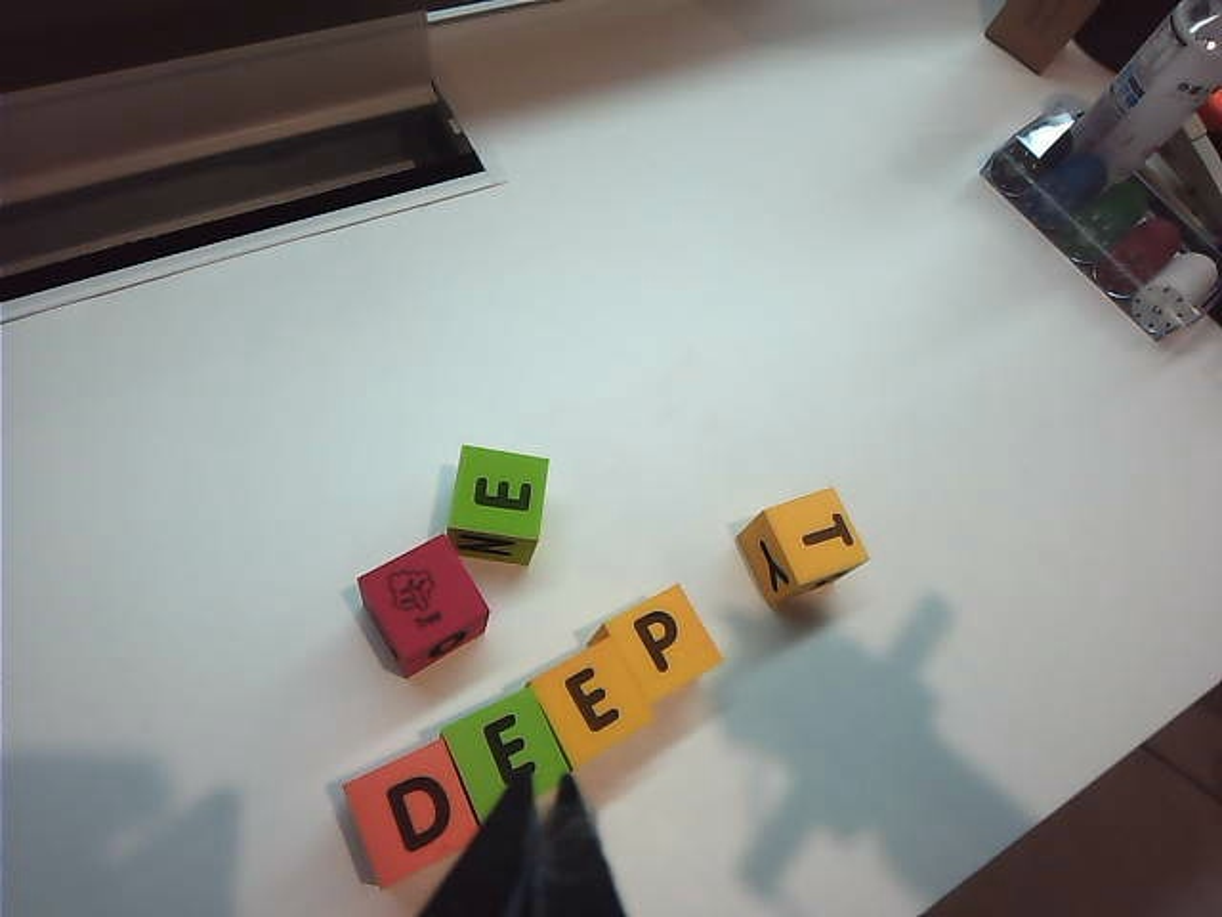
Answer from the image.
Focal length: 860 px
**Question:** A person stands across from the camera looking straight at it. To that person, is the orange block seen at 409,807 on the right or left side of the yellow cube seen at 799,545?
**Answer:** Right.

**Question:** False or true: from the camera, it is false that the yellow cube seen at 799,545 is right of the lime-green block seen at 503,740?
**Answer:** False.

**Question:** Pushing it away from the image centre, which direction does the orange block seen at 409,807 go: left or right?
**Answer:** Left.

